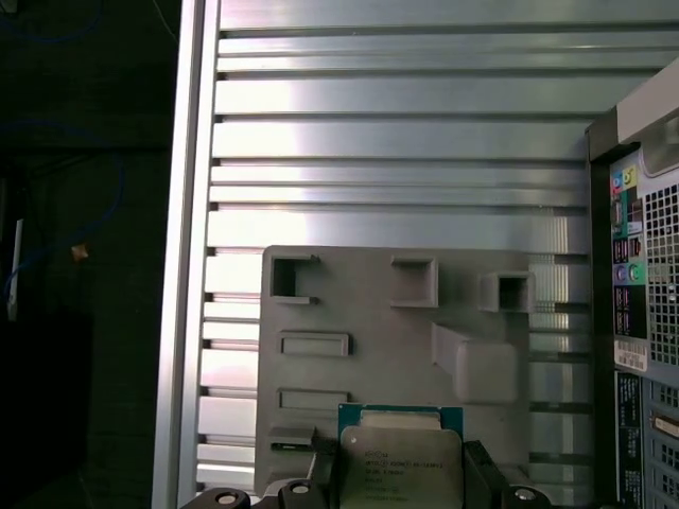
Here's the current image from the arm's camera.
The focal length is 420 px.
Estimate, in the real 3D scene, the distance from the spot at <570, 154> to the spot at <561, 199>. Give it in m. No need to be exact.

~0.04 metres

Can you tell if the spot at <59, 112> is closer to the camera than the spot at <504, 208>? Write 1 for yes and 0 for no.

0

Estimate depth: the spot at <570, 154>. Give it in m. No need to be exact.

~0.34 metres

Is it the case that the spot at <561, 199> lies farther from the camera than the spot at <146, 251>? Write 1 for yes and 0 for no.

0

